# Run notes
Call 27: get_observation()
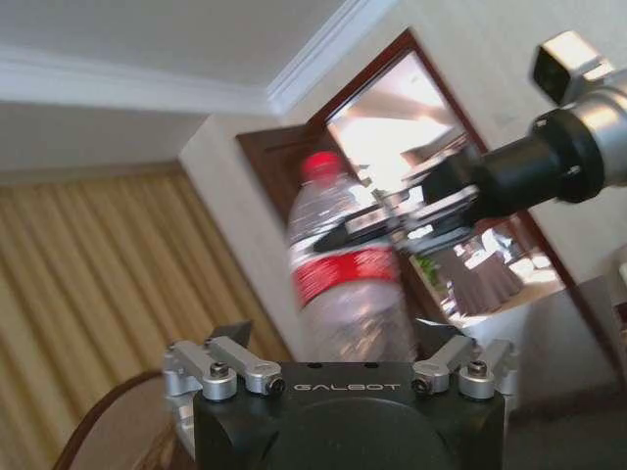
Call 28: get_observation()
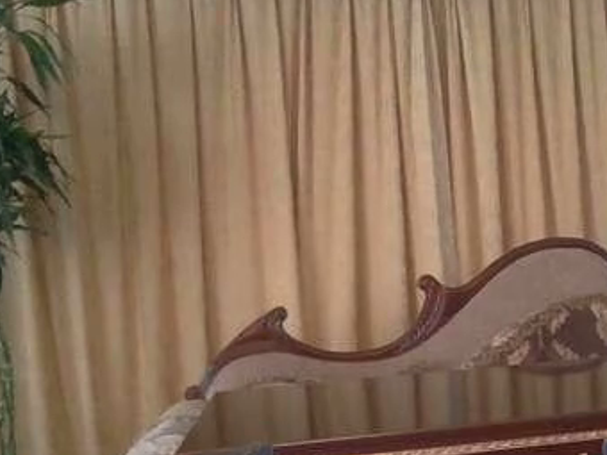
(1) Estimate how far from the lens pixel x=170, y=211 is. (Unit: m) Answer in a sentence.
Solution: Judging by eye, pixel x=170, y=211 is 3.11 metres from the camera.
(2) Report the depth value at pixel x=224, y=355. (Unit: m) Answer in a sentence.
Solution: The camera sees pixel x=224, y=355 at a depth of 2.53 metres.
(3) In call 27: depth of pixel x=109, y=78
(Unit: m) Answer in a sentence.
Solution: Pixel x=109, y=78 has a depth from the camera of 1.74 metres.
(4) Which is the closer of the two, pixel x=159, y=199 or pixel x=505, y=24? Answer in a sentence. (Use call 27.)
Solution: Comparing pixel x=159, y=199 and pixel x=505, y=24, the smaller distance from the camera belongs to pixel x=505, y=24.
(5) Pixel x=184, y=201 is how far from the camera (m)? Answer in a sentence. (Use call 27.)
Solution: The z-distance from the camera to pixel x=184, y=201 is 2.49 metres.
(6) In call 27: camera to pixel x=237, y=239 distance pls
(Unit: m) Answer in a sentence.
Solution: Pixel x=237, y=239 sits 2.36 metres from the camera.
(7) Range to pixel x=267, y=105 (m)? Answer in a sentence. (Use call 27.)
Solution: The distance from the camera to pixel x=267, y=105 is 2.50 metres.
